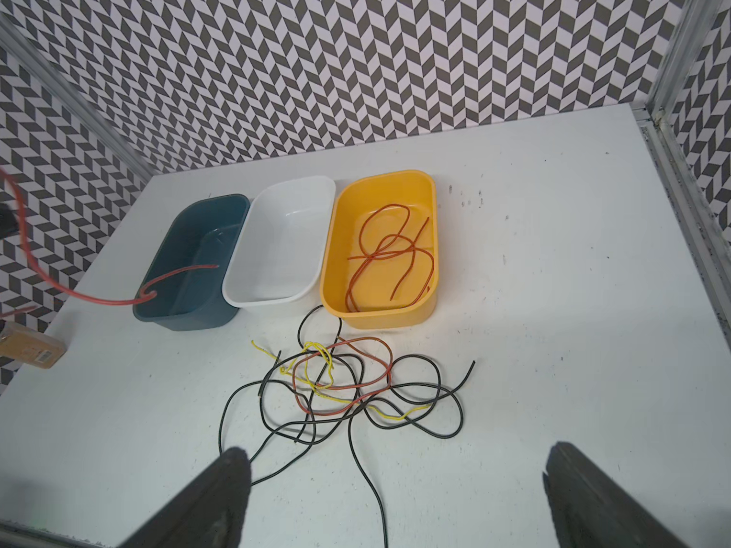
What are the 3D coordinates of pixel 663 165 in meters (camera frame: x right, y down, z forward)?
(0.461, -0.158, 0.475)

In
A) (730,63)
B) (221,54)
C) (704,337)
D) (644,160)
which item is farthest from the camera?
(221,54)

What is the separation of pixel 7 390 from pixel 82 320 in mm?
160

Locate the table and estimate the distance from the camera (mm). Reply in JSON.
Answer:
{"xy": [543, 281], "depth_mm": 426}

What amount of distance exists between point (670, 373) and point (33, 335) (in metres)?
0.96

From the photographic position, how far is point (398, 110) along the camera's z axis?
0.64 meters

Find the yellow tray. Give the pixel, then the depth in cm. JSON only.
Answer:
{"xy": [384, 317], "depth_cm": 41.7}

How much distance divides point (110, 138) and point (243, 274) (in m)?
0.59

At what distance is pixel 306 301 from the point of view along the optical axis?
0.50 metres

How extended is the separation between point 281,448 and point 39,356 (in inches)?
20.73

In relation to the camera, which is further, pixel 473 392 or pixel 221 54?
pixel 221 54

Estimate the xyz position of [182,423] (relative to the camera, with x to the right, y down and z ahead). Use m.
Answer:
(-0.276, 0.213, 0.492)

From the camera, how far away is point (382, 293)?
504 millimetres

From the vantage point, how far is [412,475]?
0.35 m

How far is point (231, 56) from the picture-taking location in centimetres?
63.2

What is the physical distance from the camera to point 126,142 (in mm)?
857

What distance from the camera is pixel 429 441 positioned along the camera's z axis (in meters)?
0.36

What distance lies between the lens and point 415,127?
0.66 m

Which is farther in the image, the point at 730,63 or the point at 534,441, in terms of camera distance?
the point at 730,63
